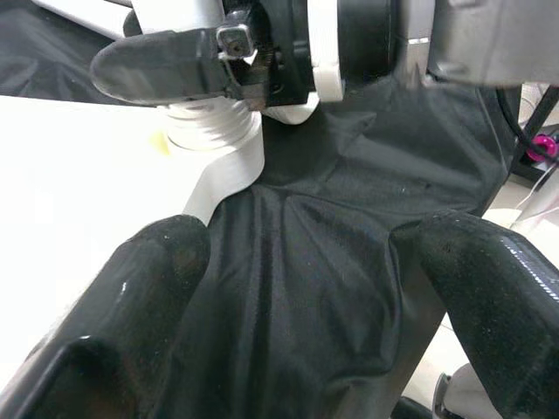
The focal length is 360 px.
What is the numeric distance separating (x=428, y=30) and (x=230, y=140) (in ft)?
0.323

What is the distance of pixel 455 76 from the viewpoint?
0.136 meters

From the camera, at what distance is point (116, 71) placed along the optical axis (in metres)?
0.140

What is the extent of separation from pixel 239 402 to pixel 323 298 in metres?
0.053

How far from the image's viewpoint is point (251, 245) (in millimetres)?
171

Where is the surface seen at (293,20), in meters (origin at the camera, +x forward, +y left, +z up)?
(0.124, -0.003, 0.066)

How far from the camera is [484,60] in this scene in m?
0.125

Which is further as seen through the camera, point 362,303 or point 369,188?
point 369,188

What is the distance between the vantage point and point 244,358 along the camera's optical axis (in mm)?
146

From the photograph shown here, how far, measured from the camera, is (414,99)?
0.788 ft

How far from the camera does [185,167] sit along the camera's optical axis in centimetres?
17.6

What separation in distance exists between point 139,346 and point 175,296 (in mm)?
16

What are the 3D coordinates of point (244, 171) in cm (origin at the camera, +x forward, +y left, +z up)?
(18.8, 2.1, 1.9)

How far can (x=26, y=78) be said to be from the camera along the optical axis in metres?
0.283

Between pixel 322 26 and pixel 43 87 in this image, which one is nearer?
pixel 322 26

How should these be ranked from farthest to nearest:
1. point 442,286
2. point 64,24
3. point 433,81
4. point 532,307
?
point 64,24 > point 433,81 > point 442,286 > point 532,307

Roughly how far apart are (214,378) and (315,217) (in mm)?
85

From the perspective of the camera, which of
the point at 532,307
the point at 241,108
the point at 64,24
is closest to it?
the point at 532,307

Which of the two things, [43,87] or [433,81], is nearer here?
[433,81]

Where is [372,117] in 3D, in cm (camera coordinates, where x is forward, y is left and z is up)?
(23.5, -5.9, 6.0)

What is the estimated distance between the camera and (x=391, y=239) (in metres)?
0.170

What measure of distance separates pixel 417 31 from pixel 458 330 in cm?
9.9

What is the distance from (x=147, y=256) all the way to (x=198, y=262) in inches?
0.93
